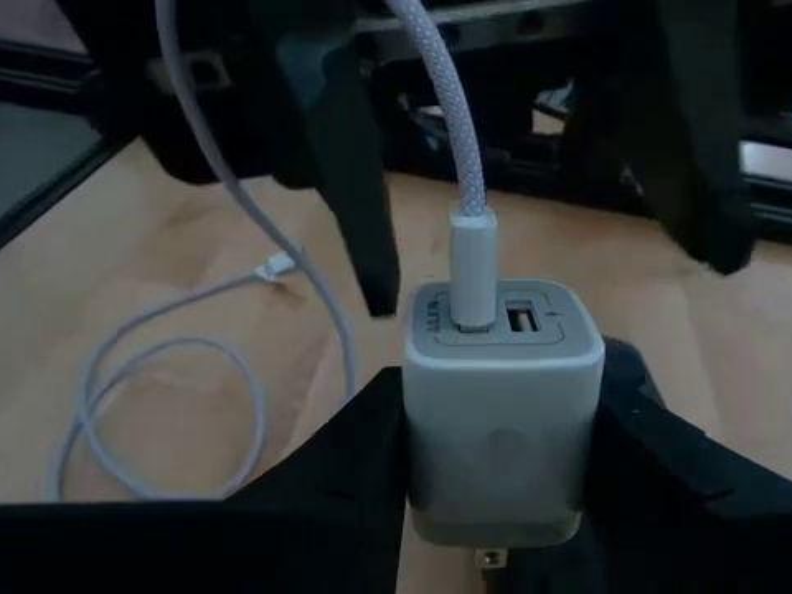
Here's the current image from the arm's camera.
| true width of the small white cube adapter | 28 mm |
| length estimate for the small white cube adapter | 45 mm |
